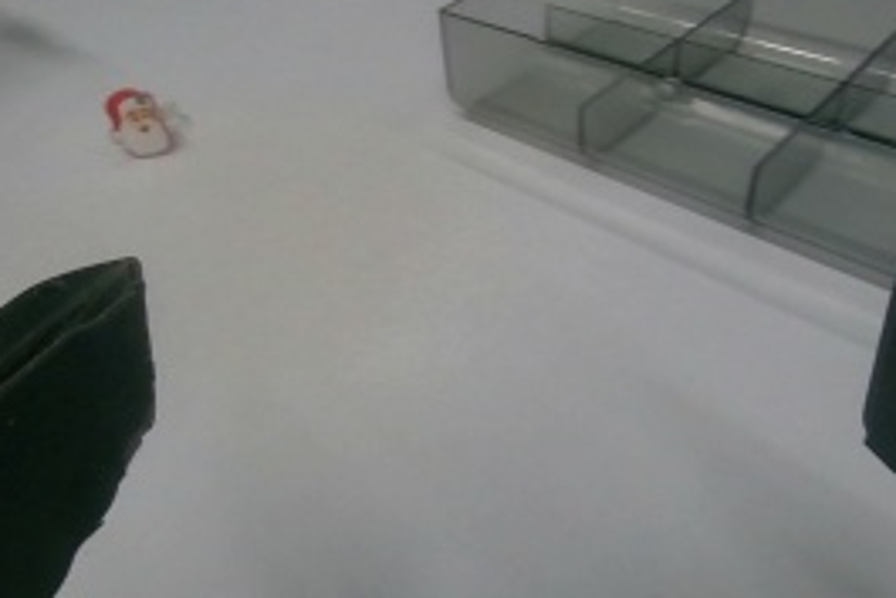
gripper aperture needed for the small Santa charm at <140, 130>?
Just about 21 mm.

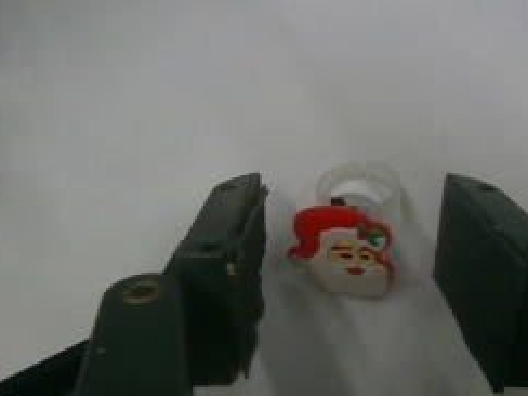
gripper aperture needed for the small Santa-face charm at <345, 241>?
Just about 19 mm.

